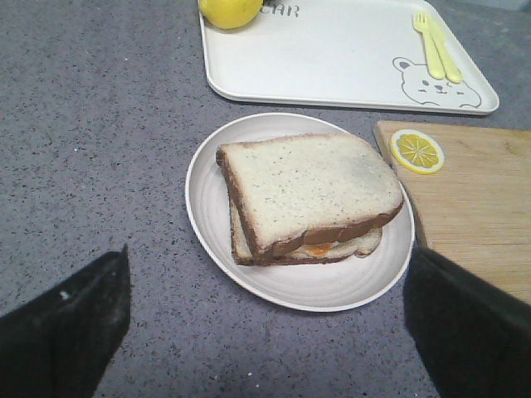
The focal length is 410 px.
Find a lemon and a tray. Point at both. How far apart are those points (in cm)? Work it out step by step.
Lemon: at (226, 14), depth ≈ 47.6 cm
Tray: at (333, 53), depth ≈ 52.9 cm
Offset in the image plane ≈ 13.6 cm
Depth offset = 52.9 - 47.6 = 5.3 cm
Distance = √(offset in the image plane² + depth offset²) = √(13.6² + 5.3²) = 14.6 cm
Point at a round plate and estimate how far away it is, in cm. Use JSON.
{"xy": [347, 283], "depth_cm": 32.8}
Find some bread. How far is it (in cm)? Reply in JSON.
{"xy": [307, 188], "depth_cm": 31.9}
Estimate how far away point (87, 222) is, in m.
0.314
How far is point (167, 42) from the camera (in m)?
0.469
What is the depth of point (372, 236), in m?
0.347
